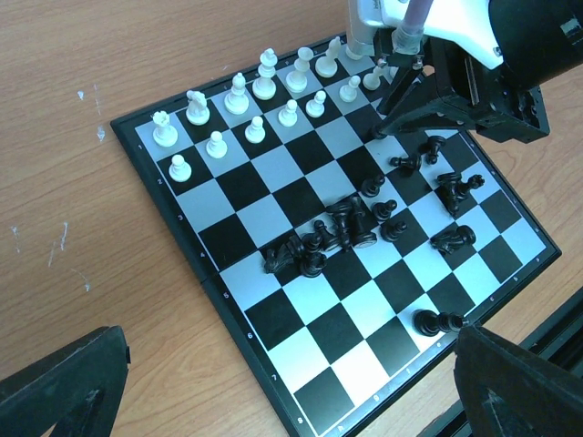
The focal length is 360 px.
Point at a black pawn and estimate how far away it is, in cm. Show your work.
Location: (371, 186)
Endpoints: (361, 191), (384, 182)
Span in pixels = sqrt((384 - 361)^2 + (191 - 182)^2) = 25 px
True span: about 2.0 cm
Depth = focal length * true span / span in pixels = 360 * 2.0 / 25 = 28.8 cm
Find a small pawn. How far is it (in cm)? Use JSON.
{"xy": [253, 131], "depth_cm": 27.7}
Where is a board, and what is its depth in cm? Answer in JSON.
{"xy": [331, 345], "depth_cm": 24.9}
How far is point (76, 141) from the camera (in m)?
0.27
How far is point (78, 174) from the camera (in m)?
0.27
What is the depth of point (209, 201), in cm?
26.3
